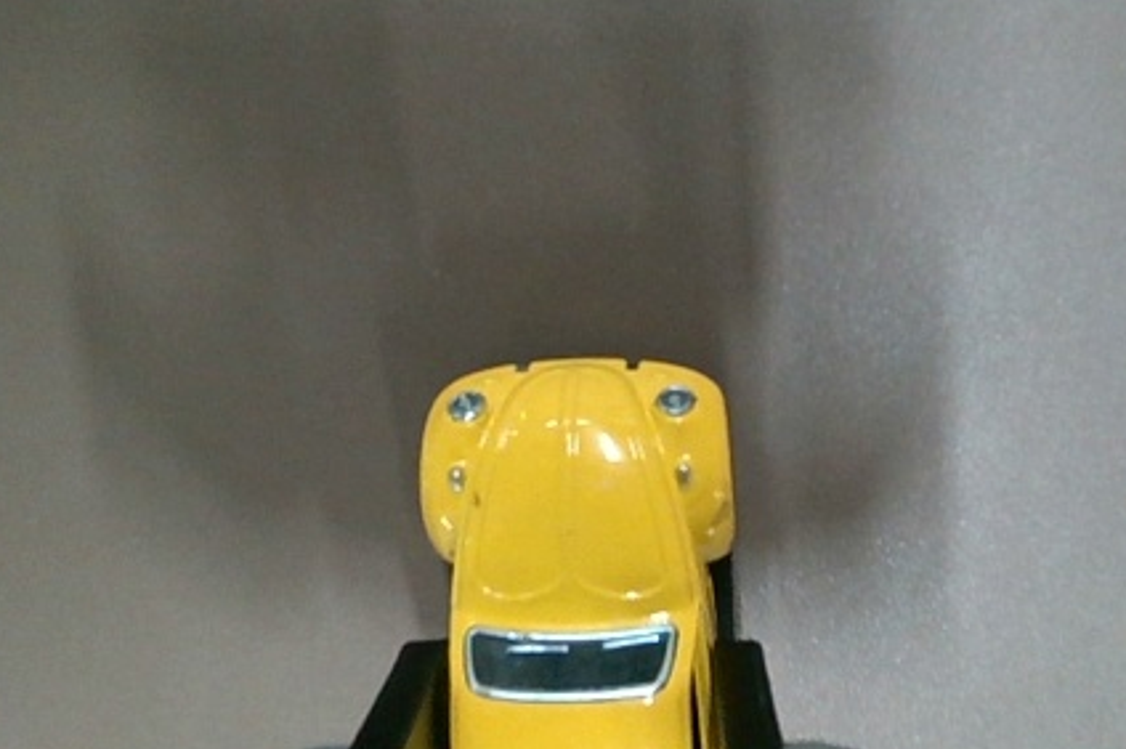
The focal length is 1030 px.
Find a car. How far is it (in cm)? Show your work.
Position in the image: (574, 660)
Edges: (452, 653), (710, 653)
Apparent size = 710 − 452 = 258 px
Real size ≈ 3.5 cm
Distance from the camera = focal length × real size ÷ apparent size = 1030 × 3.5 ÷ 258 = 14.0 cm
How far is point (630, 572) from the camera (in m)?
0.14
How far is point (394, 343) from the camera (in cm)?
17.0
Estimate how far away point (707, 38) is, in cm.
15.9
